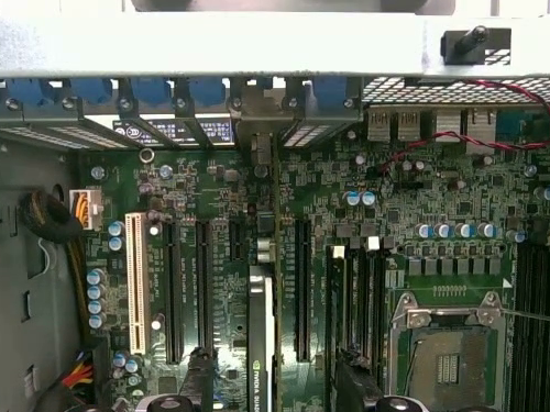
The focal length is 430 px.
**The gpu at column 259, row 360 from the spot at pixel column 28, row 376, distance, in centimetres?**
They're about 11.5 cm apart.

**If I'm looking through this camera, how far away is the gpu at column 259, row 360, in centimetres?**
Estimated at 20.0 cm.

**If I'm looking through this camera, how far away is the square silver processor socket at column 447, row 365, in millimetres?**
280 mm from the camera.

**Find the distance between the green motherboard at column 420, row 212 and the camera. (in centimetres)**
Its depth is about 27.8 cm.

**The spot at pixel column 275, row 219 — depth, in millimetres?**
Approximately 204 mm.

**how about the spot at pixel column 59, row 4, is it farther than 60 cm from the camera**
No.

